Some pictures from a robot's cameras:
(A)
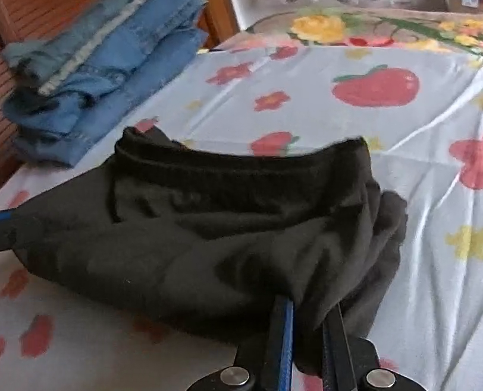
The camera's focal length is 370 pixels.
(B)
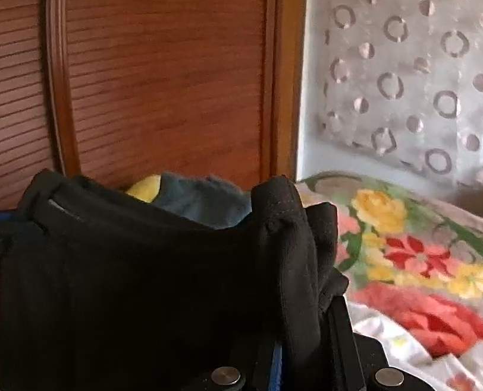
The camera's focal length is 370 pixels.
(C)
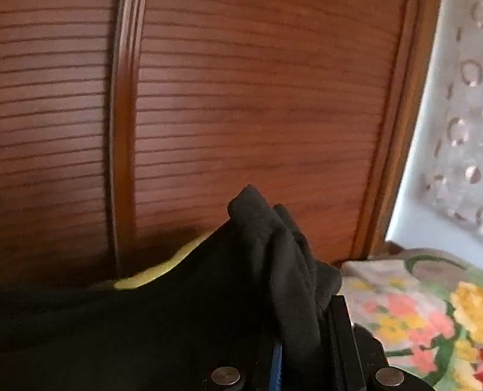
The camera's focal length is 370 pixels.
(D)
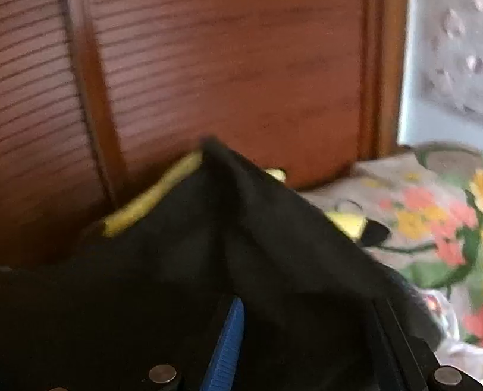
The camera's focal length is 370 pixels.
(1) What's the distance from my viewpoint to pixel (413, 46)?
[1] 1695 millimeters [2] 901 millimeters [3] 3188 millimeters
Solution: 1
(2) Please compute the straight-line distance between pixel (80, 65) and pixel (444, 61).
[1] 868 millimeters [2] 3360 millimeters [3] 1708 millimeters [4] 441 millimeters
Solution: 3
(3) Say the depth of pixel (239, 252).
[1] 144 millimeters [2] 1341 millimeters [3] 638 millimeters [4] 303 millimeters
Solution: 1
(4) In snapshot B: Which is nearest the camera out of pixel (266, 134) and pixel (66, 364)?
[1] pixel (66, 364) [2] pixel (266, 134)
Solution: 1
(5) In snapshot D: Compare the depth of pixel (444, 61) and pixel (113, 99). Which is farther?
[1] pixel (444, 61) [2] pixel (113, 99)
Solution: 1
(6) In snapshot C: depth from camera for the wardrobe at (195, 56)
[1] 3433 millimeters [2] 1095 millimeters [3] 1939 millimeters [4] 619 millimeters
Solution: 4
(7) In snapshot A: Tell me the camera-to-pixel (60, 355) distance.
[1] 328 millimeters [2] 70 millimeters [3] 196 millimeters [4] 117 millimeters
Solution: 3
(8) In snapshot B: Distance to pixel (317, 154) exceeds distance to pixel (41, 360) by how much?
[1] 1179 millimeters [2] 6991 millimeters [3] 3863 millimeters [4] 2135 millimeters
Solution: 4
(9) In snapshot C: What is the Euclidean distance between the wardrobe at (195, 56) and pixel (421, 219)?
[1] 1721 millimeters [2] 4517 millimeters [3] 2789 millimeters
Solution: 1
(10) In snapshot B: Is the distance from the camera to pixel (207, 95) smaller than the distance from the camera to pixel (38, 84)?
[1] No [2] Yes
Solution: 1
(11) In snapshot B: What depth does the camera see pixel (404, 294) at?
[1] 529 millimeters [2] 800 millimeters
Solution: 2
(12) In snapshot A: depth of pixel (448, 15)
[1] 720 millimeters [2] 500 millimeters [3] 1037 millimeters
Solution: 3
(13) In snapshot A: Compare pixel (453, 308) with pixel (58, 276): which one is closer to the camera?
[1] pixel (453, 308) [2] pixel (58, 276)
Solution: 1
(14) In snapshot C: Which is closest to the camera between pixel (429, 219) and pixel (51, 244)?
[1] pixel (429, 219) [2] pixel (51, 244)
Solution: 2
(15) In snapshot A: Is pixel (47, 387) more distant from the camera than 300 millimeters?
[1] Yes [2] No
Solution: 2
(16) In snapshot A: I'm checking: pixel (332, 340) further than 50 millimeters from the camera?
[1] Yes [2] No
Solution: 1
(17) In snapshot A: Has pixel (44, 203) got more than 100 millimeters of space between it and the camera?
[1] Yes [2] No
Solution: 1
